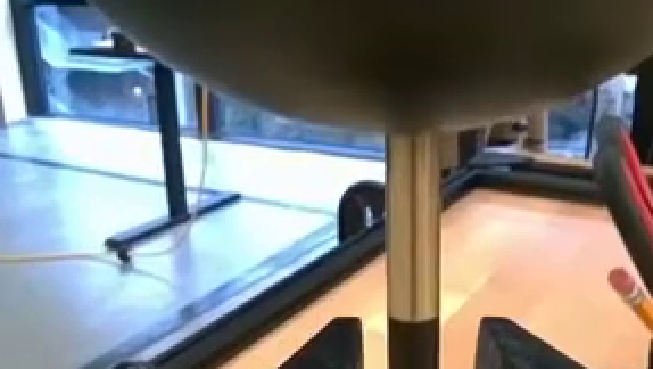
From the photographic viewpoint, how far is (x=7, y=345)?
2116mm

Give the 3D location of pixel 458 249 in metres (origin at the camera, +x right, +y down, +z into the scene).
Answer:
(0.118, 0.058, 0.650)

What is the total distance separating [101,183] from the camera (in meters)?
3.567

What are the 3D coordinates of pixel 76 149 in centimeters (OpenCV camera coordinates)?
(-136.5, -18.8, 409.8)

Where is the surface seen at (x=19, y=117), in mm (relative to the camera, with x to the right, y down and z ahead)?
(-1797, -388, 4409)

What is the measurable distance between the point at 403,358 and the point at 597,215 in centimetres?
66.5

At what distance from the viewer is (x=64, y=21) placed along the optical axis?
4264mm

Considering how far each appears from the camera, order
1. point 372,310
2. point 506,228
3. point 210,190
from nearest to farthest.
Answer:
point 372,310, point 506,228, point 210,190

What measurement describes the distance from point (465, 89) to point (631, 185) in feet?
0.608

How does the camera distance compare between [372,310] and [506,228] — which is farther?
[506,228]

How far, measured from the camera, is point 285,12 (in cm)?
7.9

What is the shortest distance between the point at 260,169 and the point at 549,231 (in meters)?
3.064

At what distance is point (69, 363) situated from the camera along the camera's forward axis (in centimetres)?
201.3

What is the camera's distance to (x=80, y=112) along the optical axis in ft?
14.470

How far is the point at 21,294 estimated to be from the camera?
2.432 m

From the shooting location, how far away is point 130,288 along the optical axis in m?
2.459

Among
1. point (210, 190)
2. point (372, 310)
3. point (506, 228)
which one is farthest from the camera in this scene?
point (210, 190)

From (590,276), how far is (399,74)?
55.4cm

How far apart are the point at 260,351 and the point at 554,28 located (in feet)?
1.439

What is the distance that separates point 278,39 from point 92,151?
4164 mm

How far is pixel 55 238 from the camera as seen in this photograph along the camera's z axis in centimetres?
289.4
